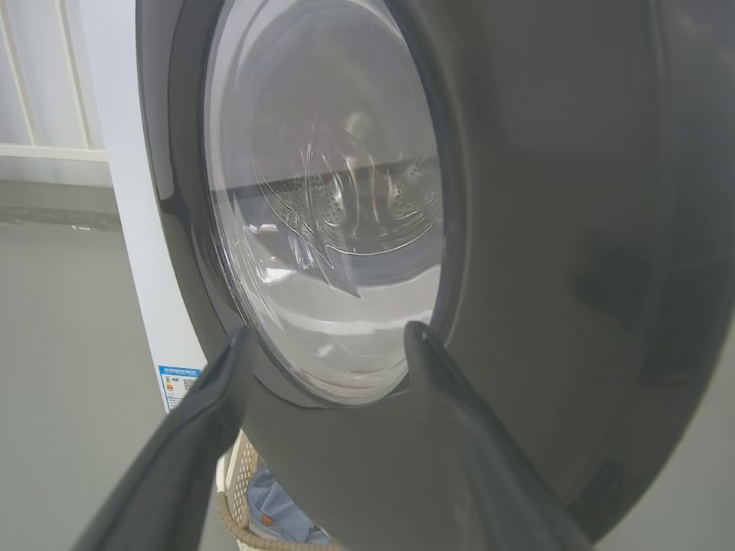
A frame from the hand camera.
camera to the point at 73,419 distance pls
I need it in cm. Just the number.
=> 58.6
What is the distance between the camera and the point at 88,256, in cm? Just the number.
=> 99.8
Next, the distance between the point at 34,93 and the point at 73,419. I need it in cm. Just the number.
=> 93.0
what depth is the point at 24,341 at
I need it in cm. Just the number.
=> 70.8
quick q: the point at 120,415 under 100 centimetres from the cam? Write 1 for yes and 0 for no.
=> 1
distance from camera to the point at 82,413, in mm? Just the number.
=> 598
